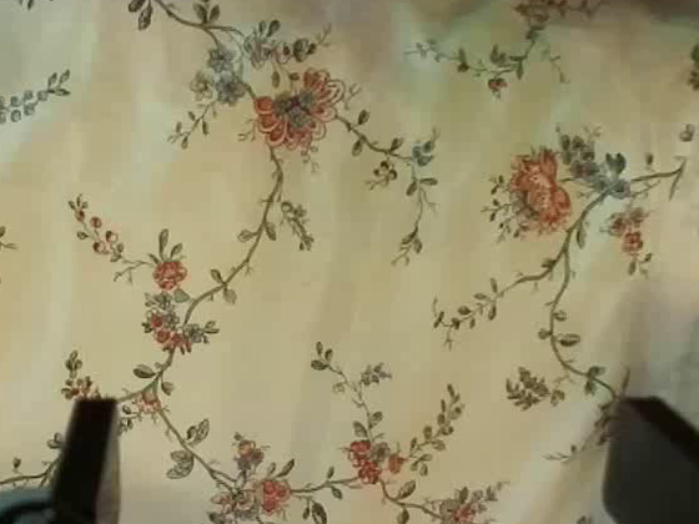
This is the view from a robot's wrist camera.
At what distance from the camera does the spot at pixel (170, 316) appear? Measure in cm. About 42.8 cm.
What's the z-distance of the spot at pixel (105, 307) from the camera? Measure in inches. About 16.6 in.
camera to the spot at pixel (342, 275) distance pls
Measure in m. About 0.444 m.
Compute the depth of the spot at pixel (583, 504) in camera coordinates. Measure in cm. About 48.0 cm.
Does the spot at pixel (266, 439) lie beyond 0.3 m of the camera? Yes.
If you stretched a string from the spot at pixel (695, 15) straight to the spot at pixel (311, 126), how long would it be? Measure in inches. About 7.5 in.
